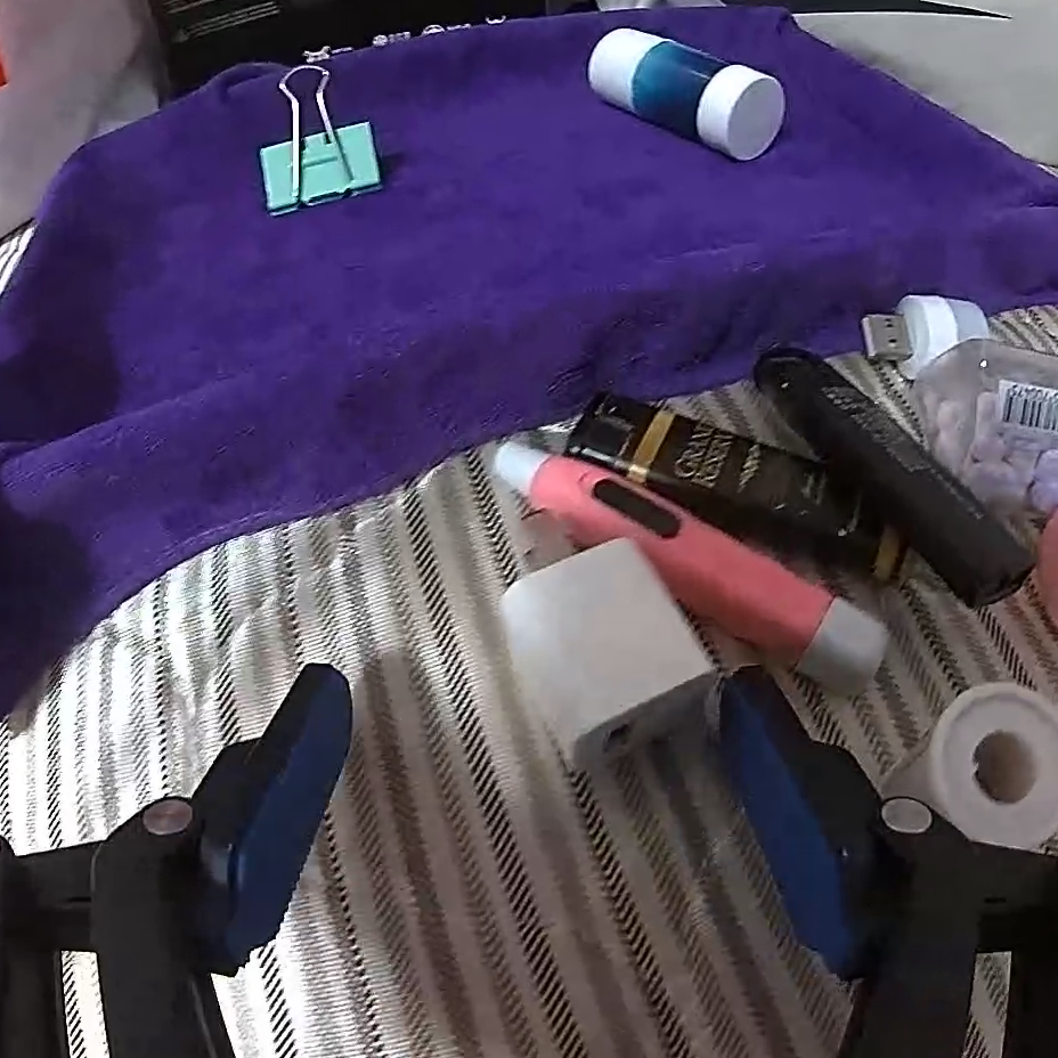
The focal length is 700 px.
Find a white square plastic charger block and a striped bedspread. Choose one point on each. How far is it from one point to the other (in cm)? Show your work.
White square plastic charger block: pixel (612, 665), depth ≈ 10.4 cm
Striped bedspread: pixel (523, 969), depth ≈ 9.7 cm
Offset in the image plane ≈ 5.4 cm
Depth offset = 10.4 − 9.7 = 0.7 cm
Total distance = √(offset in the image plane² + depth offset²) = √(5.4² + 0.7²) = 5.4 cm
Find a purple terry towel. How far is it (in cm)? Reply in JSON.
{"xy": [194, 367], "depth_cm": 18.2}
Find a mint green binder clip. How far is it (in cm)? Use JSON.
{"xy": [320, 165], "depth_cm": 22.3}
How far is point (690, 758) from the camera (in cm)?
11.8
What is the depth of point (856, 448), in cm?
13.5
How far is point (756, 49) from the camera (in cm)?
26.9
